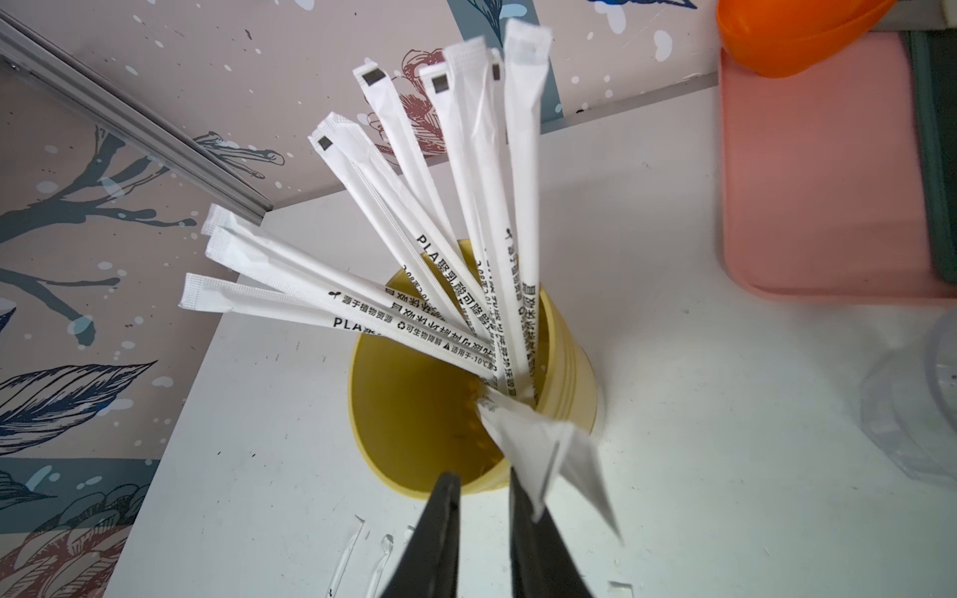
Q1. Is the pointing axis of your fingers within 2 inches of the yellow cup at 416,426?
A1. No

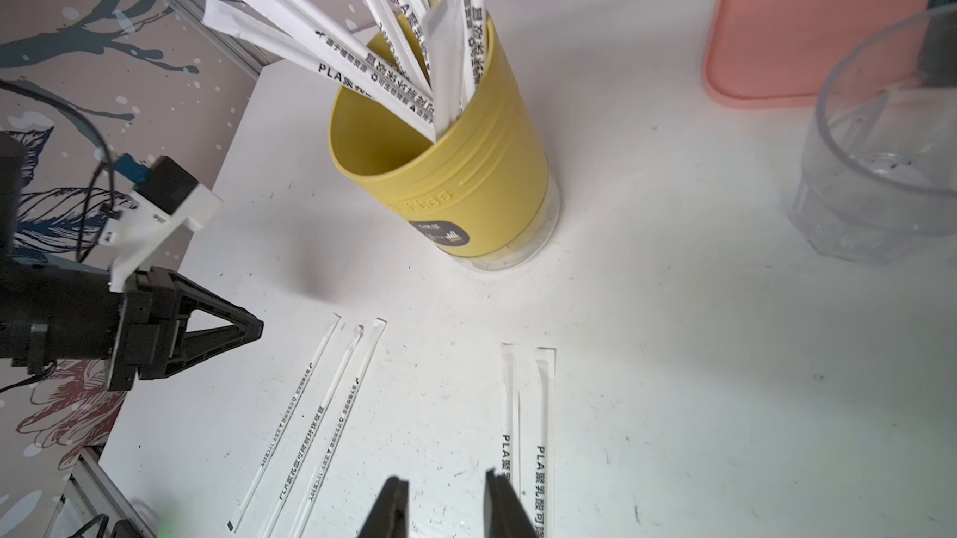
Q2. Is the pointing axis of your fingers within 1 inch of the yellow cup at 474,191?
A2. No

